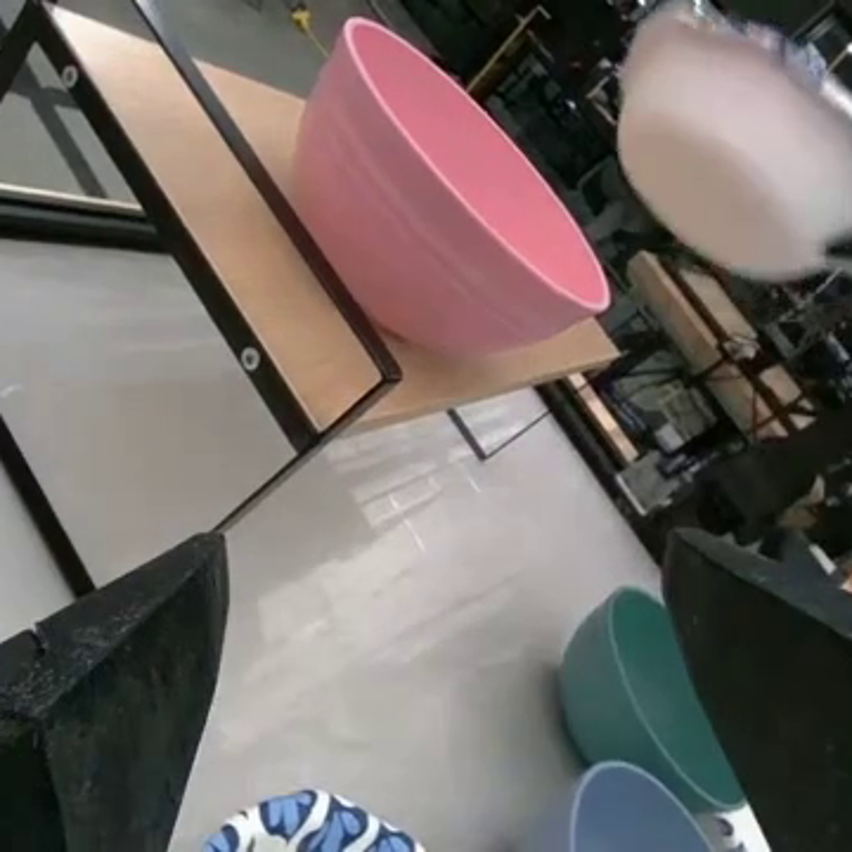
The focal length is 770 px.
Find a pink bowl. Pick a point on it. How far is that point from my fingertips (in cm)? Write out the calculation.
Where the fingertips would meet: pixel (449, 568), depth ≈ 11.0 cm
Pink bowl: pixel (441, 214), depth ≈ 24.6 cm
Forward = object depth - fingertip depth = 24.6 - 11.0 = 13.6 cm
Right of the fingertips ≈ 1.0 cm
Down from the fingertips ≈ -8.9 cm
Total distance = sqrt(forward^2 + right^2 + down^2) = sqrt(13.6^2 + 1.0^2 + (-8.9)^2) = 16.3 cm
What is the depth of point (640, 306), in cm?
191.0
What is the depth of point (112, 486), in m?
0.364
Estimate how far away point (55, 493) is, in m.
0.340
